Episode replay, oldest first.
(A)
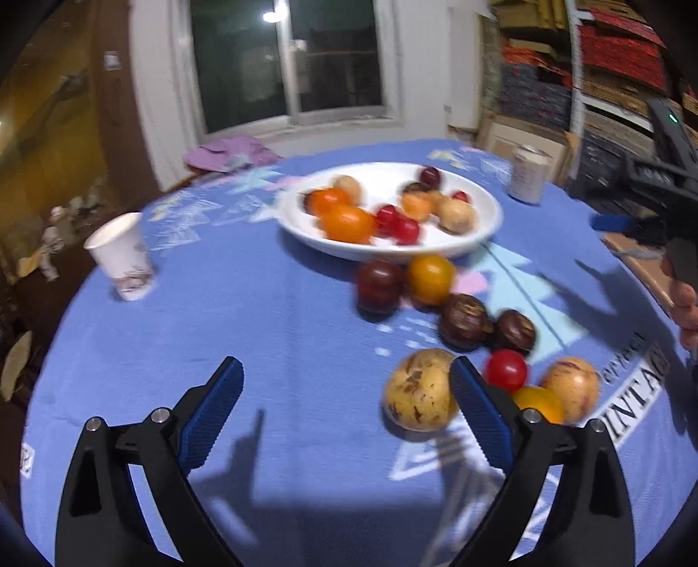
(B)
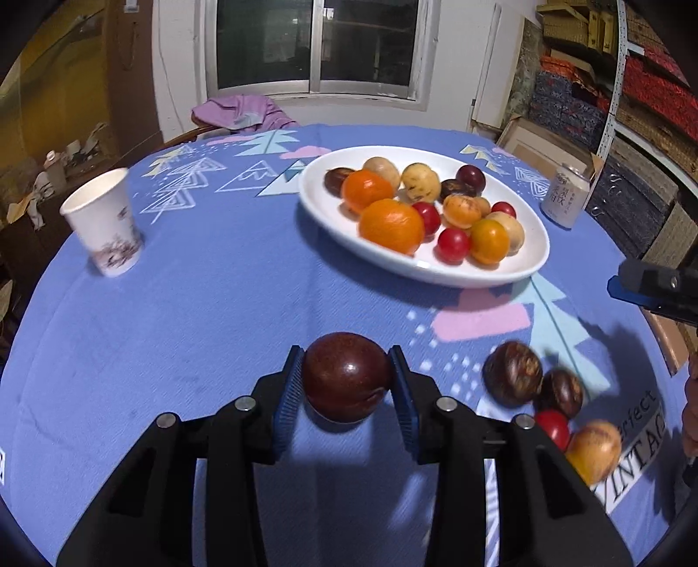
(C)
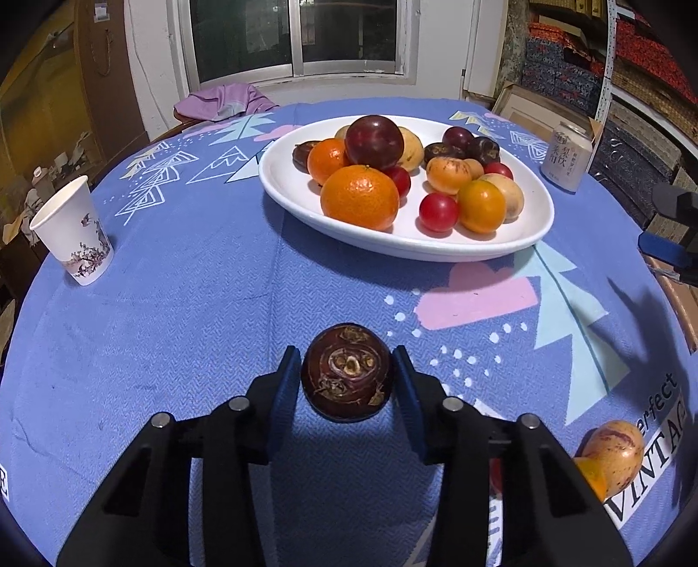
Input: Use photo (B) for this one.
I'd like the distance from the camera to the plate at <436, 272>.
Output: 155 millimetres
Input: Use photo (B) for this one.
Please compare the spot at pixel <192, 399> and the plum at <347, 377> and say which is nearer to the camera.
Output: the plum at <347, 377>
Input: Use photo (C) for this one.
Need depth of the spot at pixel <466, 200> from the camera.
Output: 158 millimetres
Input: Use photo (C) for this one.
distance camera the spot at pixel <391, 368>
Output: 109 millimetres
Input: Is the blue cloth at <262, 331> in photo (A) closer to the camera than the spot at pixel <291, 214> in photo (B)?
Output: yes
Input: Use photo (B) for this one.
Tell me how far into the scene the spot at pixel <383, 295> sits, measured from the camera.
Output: 188 millimetres
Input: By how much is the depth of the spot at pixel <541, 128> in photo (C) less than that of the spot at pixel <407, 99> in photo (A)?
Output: 340 millimetres
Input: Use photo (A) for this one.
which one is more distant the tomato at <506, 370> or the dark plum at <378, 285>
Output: the dark plum
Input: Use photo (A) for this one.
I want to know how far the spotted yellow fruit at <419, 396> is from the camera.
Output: 110 millimetres
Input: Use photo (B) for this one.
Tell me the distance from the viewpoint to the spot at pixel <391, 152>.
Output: 320 millimetres
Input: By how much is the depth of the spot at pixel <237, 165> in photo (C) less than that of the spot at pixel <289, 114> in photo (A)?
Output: 943 millimetres
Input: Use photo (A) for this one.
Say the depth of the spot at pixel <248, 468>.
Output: 118 millimetres
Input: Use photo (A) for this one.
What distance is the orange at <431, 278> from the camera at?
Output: 183 millimetres
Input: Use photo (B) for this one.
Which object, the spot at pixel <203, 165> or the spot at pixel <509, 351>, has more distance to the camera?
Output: the spot at pixel <203, 165>
